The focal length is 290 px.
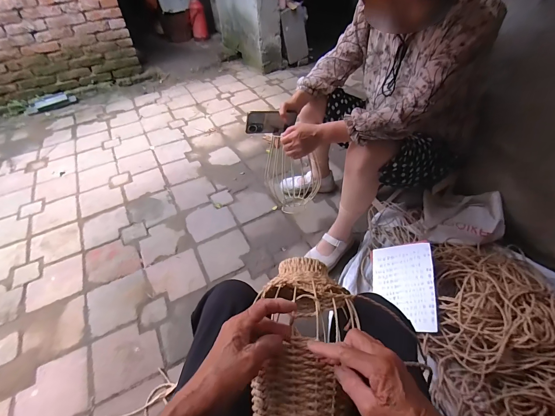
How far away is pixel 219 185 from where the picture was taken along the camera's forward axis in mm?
1469

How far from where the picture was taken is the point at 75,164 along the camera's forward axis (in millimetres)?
1658

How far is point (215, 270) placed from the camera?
1.098 metres

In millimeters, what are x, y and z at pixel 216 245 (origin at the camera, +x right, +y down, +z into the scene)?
(-251, 152, 1198)

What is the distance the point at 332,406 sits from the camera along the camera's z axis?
345 mm

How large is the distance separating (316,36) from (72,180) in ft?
6.921

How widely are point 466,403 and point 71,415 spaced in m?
1.047

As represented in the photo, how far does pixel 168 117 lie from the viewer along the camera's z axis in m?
2.045

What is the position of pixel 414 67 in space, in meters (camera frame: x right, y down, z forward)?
(0.377, -0.388, 0.804)

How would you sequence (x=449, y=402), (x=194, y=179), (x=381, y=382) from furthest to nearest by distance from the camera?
1. (x=194, y=179)
2. (x=449, y=402)
3. (x=381, y=382)

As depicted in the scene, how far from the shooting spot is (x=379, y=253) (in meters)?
1.002

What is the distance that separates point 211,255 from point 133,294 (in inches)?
12.06

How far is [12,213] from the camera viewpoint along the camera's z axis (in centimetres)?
140.2

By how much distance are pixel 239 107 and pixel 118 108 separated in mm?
941

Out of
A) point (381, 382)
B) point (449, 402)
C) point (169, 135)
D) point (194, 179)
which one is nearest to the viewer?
point (381, 382)

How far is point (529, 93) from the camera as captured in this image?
0.871 m

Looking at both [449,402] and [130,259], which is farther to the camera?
[130,259]

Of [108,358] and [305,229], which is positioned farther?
[305,229]

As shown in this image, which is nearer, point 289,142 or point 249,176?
point 289,142

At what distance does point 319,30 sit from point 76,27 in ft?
6.098

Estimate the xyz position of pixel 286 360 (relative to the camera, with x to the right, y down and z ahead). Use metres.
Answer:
(0.011, 0.186, 0.357)

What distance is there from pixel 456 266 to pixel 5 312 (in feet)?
5.076

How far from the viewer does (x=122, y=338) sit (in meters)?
0.936
